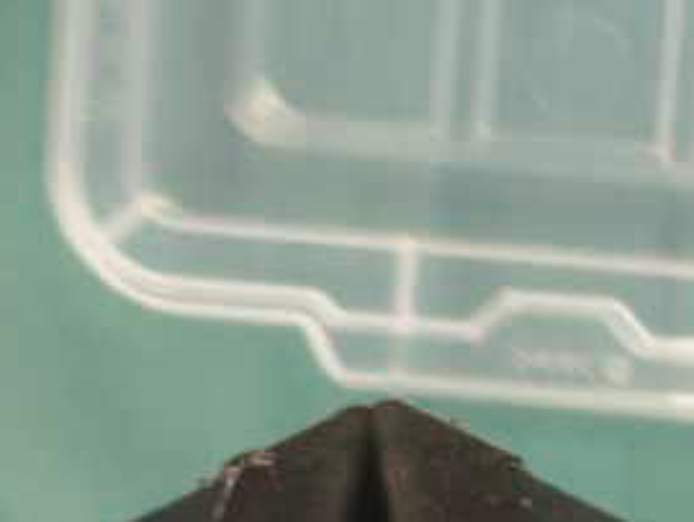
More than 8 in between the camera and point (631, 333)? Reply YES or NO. YES
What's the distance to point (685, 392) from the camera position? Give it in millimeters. 330 mm from the camera.
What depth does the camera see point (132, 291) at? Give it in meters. Estimated at 0.335 m.
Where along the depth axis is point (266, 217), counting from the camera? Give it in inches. Roughly 13.1 in.
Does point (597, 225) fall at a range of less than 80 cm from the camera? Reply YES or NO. YES
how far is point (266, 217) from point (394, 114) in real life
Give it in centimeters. approx 3.3 cm
